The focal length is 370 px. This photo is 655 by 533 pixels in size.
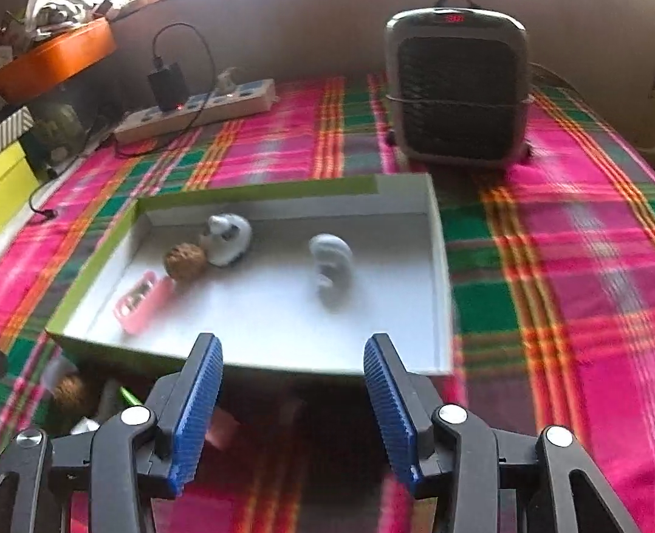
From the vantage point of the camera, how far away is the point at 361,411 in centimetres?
17.6

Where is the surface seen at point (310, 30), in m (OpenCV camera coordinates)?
(-0.018, -0.371, 0.507)

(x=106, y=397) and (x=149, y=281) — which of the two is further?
(x=149, y=281)

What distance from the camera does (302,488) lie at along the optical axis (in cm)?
15.1

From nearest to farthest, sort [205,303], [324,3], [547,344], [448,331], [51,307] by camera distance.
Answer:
[448,331], [547,344], [205,303], [51,307], [324,3]

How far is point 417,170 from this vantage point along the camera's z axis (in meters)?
0.309

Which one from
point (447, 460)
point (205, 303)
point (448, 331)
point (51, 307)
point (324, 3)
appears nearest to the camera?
point (447, 460)

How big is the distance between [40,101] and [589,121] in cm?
83.2

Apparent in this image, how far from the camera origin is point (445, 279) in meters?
0.182

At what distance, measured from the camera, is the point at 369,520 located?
13.6 centimetres

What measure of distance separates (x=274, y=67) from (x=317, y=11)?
0.404 ft

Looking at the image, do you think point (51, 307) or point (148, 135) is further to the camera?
point (148, 135)

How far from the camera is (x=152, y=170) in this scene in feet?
1.322

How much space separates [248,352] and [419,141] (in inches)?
8.33

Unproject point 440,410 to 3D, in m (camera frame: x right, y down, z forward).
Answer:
(0.027, 0.034, 0.081)

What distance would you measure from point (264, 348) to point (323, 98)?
0.380m

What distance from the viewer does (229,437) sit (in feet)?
0.526

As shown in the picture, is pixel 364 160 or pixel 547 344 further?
pixel 364 160

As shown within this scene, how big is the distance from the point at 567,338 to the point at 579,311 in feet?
0.076

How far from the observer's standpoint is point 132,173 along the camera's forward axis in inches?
16.20

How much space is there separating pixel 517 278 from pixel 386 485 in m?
0.145

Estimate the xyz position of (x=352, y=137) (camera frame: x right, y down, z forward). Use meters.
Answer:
(0.027, -0.131, 0.369)

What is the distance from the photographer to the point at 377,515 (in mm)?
138
